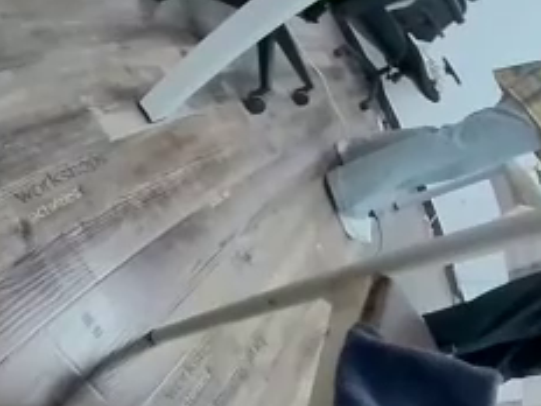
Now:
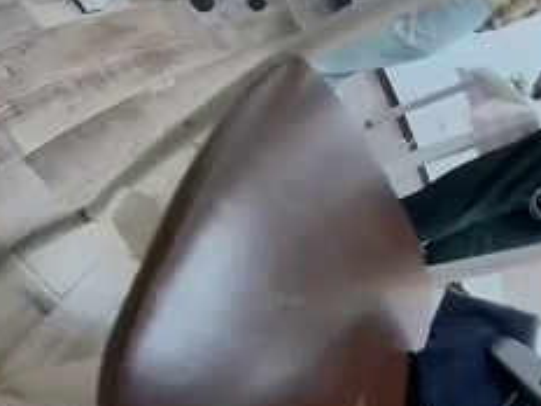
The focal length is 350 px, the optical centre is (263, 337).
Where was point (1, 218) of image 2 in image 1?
[75, 346]
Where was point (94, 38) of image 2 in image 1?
[158, 151]
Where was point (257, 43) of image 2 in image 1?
[300, 140]
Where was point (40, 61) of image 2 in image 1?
[110, 178]
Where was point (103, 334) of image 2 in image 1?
out of view
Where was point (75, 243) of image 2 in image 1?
[141, 367]
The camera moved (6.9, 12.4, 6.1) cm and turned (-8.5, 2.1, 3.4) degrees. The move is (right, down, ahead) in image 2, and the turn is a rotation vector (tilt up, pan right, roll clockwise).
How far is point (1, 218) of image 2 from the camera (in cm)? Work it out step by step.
In image 1: (75, 346)
Lens distortion: too large to triangulate
Depth ≈ 40.4 cm
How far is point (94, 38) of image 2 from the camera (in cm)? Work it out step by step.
In image 1: (158, 151)
Lens distortion: too large to triangulate
Depth ≈ 52.1 cm
